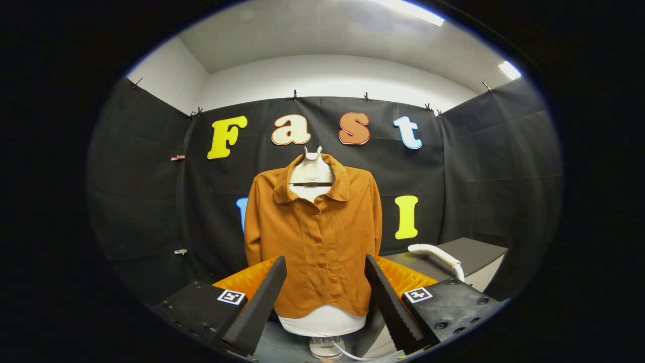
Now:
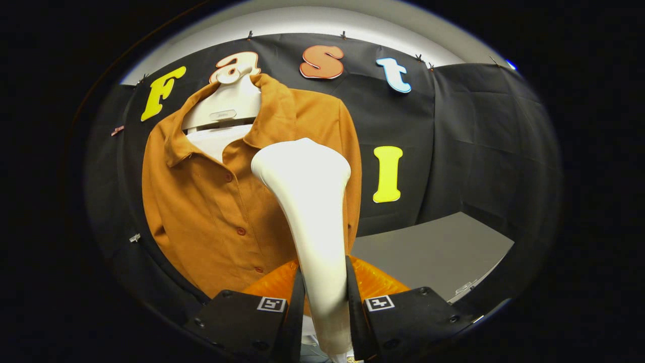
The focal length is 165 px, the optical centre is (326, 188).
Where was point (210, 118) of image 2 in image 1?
[305, 180]
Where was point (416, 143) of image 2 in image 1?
[430, 190]
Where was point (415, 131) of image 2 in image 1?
[428, 180]
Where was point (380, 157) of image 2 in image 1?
[400, 204]
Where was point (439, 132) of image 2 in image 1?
[448, 177]
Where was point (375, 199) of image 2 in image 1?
[396, 237]
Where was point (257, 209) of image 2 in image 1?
[328, 229]
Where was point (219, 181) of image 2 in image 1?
[310, 213]
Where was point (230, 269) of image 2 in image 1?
[301, 266]
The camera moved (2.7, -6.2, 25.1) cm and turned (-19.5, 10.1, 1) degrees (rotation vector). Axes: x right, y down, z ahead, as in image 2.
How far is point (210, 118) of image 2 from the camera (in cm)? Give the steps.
Match in image 1: (305, 180)
Lens distortion: too large to triangulate
Depth by eye ≈ 19.0 cm
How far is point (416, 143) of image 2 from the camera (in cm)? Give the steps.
Match in image 1: (430, 190)
Lens distortion: too large to triangulate
Depth by eye ≈ 80.6 cm
